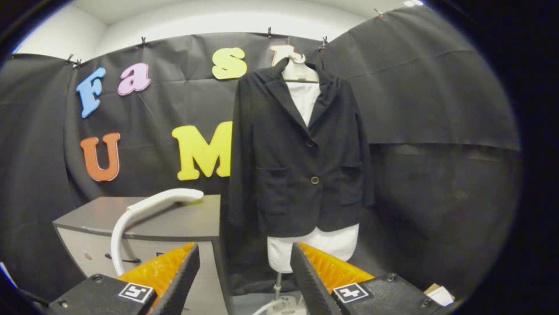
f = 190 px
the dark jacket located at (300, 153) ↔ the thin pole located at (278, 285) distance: 28.5 inches.
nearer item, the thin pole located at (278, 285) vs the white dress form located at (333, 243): The white dress form.
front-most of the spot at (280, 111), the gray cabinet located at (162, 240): The gray cabinet located at (162, 240).
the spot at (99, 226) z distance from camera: 10.5 inches.
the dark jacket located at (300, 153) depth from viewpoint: 22.6 inches.
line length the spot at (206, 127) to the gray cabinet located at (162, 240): 27.8 inches.
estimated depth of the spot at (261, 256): 40.6 inches.
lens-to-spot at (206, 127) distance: 34.9 inches.
